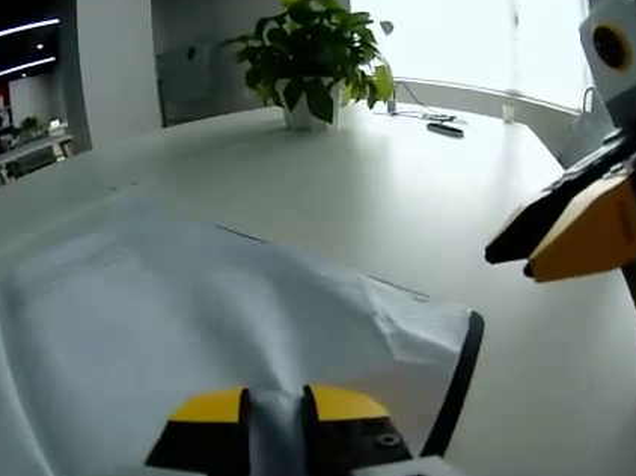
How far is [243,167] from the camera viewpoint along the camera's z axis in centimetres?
43.8

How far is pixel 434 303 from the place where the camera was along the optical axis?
0.564 feet

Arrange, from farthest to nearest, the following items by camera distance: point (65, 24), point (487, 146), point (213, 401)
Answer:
point (65, 24)
point (487, 146)
point (213, 401)

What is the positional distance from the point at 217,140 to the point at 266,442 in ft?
2.16

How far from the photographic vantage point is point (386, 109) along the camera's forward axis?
4.106ft

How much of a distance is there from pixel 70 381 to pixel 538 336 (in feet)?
0.81

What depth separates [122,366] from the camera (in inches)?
4.52

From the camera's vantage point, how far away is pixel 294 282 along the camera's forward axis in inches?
7.16

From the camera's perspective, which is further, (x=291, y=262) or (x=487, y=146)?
(x=487, y=146)

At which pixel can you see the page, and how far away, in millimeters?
[244, 321], 154 millimeters

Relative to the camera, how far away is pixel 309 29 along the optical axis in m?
0.60

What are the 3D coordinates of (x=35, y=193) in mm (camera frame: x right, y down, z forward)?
(-530, -91, 420)

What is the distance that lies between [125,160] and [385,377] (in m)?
0.65

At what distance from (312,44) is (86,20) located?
244.8 centimetres

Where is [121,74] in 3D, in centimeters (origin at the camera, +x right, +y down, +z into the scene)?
(-161.3, -142.2, 205.1)

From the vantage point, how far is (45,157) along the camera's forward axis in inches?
102.19

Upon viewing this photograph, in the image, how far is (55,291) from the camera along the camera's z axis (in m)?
0.16

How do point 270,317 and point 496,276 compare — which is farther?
point 496,276
